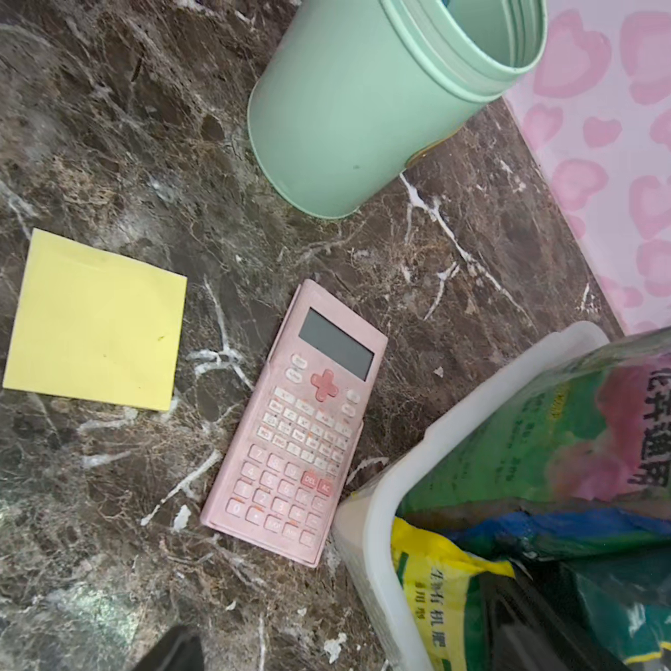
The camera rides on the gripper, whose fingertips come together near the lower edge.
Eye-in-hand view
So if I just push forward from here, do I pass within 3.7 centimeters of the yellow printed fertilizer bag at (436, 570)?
no

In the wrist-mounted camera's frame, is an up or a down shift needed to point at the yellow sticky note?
up

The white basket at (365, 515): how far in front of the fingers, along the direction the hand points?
9.9 centimeters

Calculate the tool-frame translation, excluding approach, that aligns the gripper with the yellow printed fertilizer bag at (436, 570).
4.2 centimeters right; 7.9 centimeters down

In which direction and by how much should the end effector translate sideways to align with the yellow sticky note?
13.1 centimeters left

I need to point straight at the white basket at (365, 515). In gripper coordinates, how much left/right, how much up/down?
0.8 centimeters right; 5.2 centimeters down

